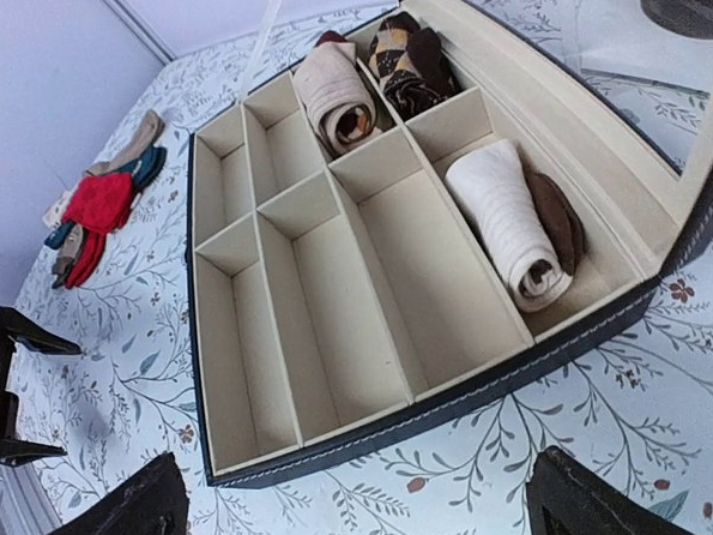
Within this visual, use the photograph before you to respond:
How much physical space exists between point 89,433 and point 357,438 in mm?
315

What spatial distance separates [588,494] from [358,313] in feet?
0.635

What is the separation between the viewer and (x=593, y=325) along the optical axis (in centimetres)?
15.1

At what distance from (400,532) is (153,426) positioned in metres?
0.217

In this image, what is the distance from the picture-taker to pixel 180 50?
737 millimetres

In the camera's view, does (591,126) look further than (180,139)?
No

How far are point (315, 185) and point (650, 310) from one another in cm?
22.1

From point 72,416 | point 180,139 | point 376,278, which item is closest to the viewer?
point 376,278

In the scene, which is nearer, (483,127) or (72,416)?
(483,127)

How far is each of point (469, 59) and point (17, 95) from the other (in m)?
0.790

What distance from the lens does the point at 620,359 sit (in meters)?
0.178

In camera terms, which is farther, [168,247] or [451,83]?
[168,247]

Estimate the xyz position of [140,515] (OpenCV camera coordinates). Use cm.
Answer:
(-4.8, 5.5, 7.0)

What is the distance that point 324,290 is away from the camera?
27.4 centimetres

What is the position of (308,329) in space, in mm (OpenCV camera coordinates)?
(-31, 39, 258)

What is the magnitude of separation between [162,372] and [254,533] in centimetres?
16.0

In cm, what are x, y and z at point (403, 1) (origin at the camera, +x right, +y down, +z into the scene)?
(4.4, -24.8, 32.5)

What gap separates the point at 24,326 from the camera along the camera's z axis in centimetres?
28.3

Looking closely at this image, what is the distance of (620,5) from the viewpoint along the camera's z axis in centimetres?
24.1

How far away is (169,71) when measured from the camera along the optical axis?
70.9 centimetres

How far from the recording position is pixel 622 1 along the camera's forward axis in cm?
24.1

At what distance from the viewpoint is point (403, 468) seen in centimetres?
20.1

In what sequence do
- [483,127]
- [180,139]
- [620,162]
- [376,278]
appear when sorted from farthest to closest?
1. [180,139]
2. [483,127]
3. [376,278]
4. [620,162]
